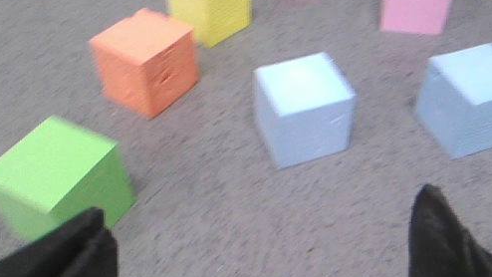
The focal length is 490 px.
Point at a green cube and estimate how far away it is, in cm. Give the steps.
Location: (65, 169)
Endpoints: (7, 222), (116, 147)
Span in the image = sqrt((116 - 7)^2 + (222 - 147)^2) = 132 px
True span: about 9.0 cm
Distance = focal length * true span / span in the image = 490 * 9.0 / 132 = 33.4 cm
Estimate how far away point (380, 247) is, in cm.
34.0
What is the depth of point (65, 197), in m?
0.297
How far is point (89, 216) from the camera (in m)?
0.094
